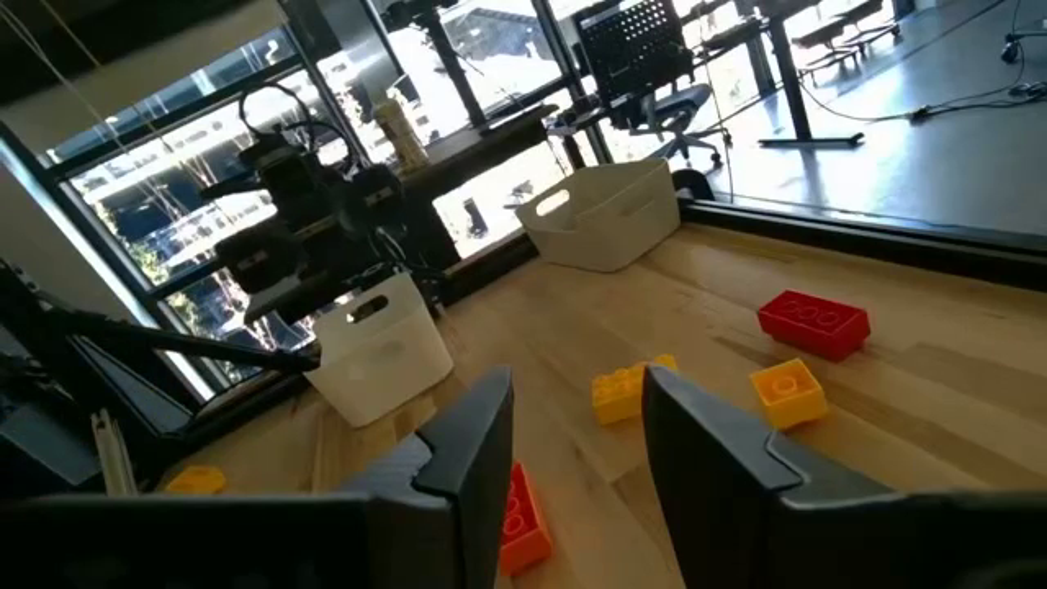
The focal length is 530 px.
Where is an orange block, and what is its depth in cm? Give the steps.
Location: (790, 391)
Edge pixels: (780, 364), (799, 422)
Size in pixels = sqrt((799 - 780)^2 + (422 - 364)^2) = 61 px
Physical size: about 3.6 cm
Distance from the camera = focal length * physical size / size in pixels = 530 * 3.6 / 61 = 31.3 cm
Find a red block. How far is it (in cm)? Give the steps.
Location: (808, 321)
Edge pixels: (806, 351), (821, 299)
Size in pixels = sqrt((821 - 806)^2 + (351 - 299)^2) = 54 px
Physical size: about 3.8 cm
Distance from the camera = focal length * physical size / size in pixels = 530 * 3.8 / 54 = 37.3 cm
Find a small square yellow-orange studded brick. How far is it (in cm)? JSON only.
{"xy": [202, 480], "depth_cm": 57.6}
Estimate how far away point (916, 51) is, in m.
3.548
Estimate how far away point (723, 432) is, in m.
0.075
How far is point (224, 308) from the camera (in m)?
3.346
